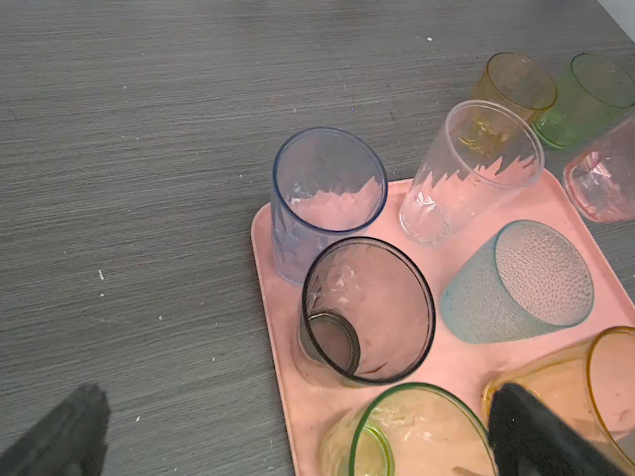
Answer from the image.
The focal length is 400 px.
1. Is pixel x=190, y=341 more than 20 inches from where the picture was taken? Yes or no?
No.
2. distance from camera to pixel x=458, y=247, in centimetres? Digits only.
44.9
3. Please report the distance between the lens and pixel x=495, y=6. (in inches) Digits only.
25.9
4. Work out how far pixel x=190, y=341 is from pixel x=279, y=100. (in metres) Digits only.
0.283
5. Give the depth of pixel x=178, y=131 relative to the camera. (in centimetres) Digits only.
43.6
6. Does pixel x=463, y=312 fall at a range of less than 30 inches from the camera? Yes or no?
Yes.
